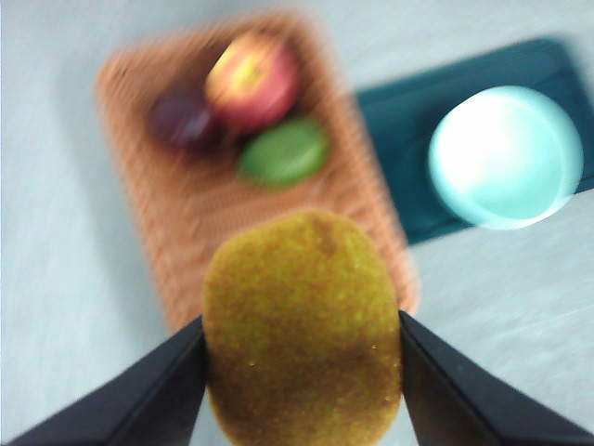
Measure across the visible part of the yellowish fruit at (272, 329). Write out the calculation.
Actual size ≈ 5.0 cm
Edges: (204, 332), (399, 326)
Apparent size = √((399 − 204)² + (332 − 326)²) = 195 px
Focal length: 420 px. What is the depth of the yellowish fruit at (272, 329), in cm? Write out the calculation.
Distance = focal length × actual size / apparent size = 420 × 5.0 / 195 = 10.8 cm
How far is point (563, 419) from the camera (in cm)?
7.2
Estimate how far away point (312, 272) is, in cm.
10.5
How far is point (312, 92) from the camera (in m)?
0.372
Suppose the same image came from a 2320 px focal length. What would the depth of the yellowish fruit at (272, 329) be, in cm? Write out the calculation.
Distance = focal length × actual size / apparent size = 2320 × 5.0 / 195 = 59.5 cm
